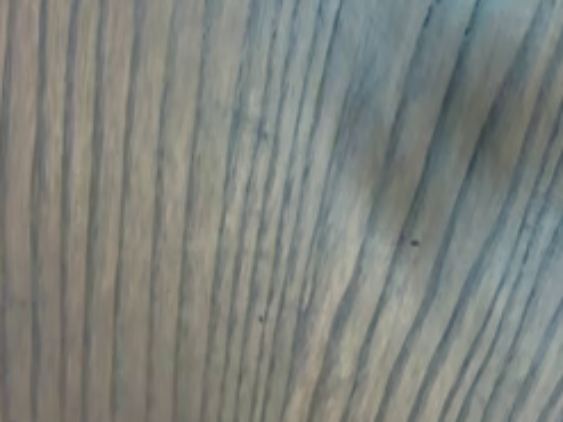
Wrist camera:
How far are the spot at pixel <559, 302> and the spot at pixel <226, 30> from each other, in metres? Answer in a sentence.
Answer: Measured point to point, the spot at pixel <559, 302> and the spot at pixel <226, 30> are 0.103 m apart.
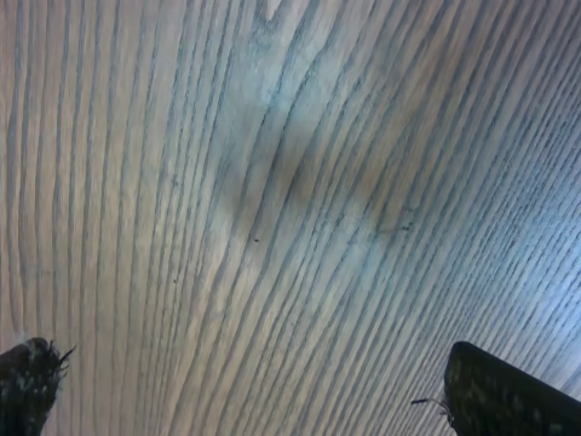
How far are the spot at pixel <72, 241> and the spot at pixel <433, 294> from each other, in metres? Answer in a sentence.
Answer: Measured point to point, the spot at pixel <72, 241> and the spot at pixel <433, 294> are 0.183 m apart.
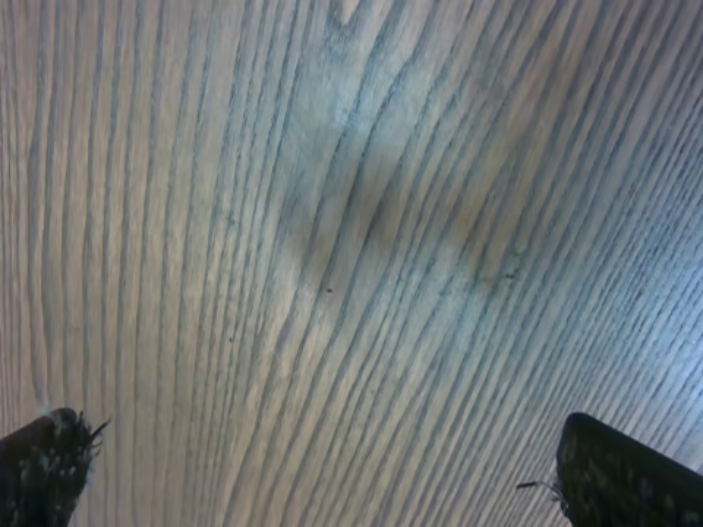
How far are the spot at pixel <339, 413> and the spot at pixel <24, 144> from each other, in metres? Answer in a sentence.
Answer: Measured point to point, the spot at pixel <339, 413> and the spot at pixel <24, 144> are 0.175 m apart.
